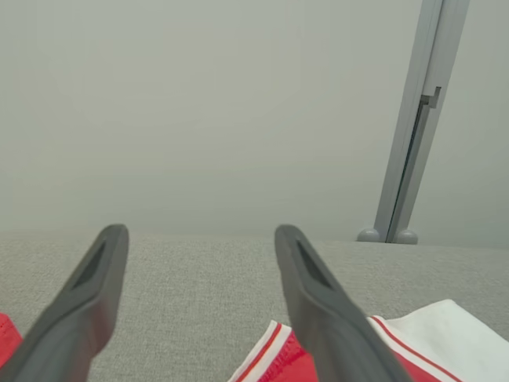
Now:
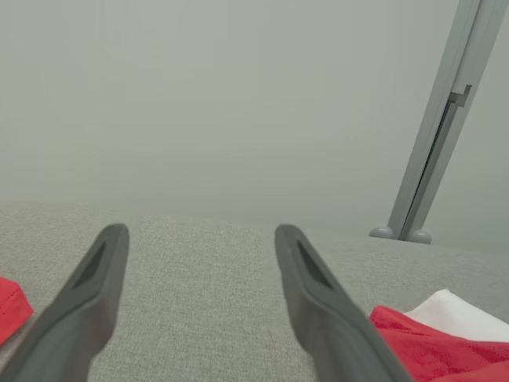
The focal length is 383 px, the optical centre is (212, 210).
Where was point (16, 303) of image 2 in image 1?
[6, 335]
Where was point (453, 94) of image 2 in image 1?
[424, 96]
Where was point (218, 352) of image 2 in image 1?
[203, 367]
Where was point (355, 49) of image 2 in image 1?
[326, 61]
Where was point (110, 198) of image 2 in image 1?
[101, 221]
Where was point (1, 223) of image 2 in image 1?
out of view
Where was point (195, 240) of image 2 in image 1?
[180, 258]
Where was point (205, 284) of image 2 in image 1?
[189, 301]
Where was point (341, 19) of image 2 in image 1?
[310, 33]
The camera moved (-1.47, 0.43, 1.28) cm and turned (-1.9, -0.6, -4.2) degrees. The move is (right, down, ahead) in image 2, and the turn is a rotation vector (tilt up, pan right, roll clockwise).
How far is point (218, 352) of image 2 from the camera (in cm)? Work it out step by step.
Match in image 1: (203, 367)
Lens distortion: small
Corrected for the turn = (203, 367) rotated by (1.9, 0.6, 4.2) degrees = (196, 351)
Disparity in x = 196 - 218 = -22 px
Pixels from centre = 196 - 212 = -16 px
Depth = (focal length × move right - pixels from centre × move ahead) / disparity = (383 × (-1.47) - (-16) × 1.28) / (-22) = (-563.01 - (-20.48)) / (-22) = -542.53 / (-22) = 24.7 cm
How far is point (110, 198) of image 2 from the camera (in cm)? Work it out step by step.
Match in image 1: (101, 221)
Lens distortion: small
Corrected for the turn = (101, 221) rotated by (1.9, 0.6, 4.2) degrees = (105, 200)
Disparity in x = 105 - 110 = -5 px, too small to triangulate
Depth ≈ 74.3 cm
